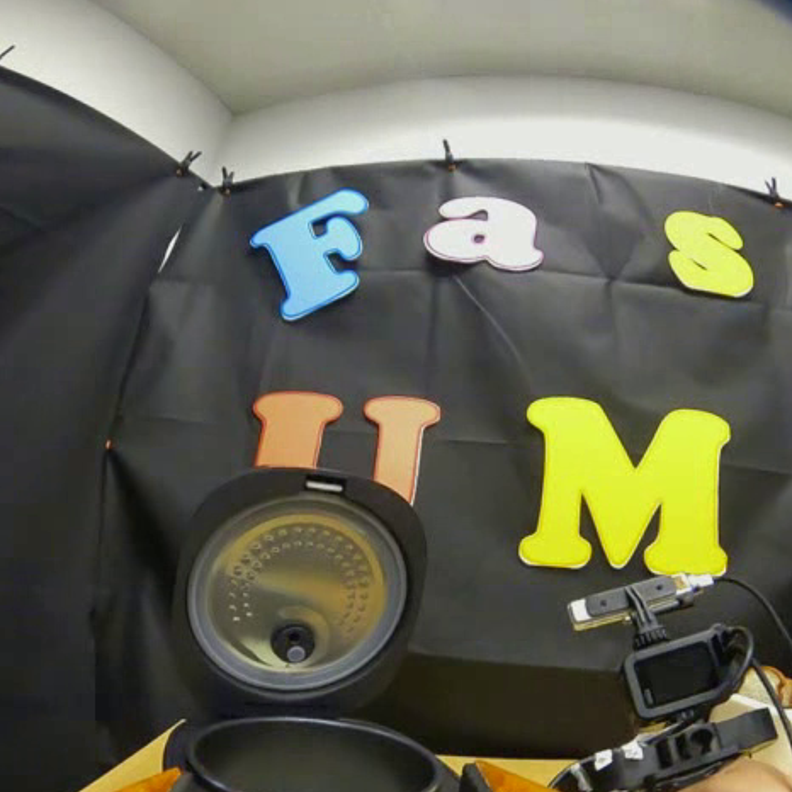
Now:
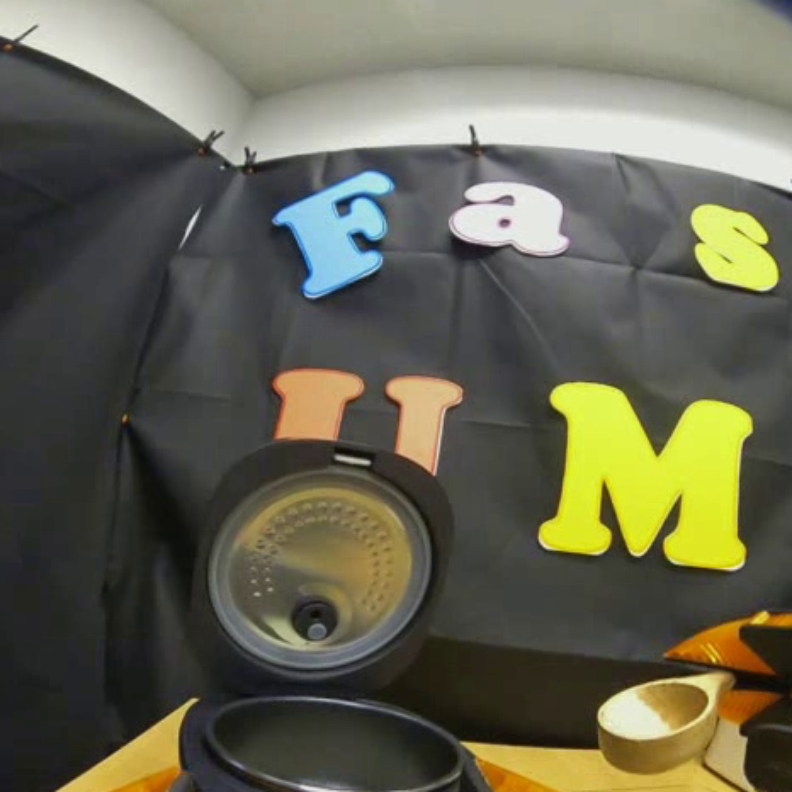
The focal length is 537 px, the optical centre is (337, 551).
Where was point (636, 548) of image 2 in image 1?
[617, 559]
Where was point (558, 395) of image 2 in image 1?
[534, 410]
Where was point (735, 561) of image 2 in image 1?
[717, 569]
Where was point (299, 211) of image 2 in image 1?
[276, 232]
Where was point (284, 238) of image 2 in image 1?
[262, 260]
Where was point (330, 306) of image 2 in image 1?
[308, 328]
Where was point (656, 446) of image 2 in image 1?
[634, 457]
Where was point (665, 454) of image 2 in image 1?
[643, 465]
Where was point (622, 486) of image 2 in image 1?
[601, 499]
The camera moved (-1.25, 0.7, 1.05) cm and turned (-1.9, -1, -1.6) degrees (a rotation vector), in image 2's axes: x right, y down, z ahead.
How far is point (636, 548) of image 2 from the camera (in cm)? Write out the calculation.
Same point in image 1: (617, 559)
Lens distortion: too large to triangulate
Depth by eye ≈ 66.5 cm
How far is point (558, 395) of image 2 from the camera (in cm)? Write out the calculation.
Same point in image 1: (534, 410)
Lens distortion: too large to triangulate
Depth by eye ≈ 70.7 cm
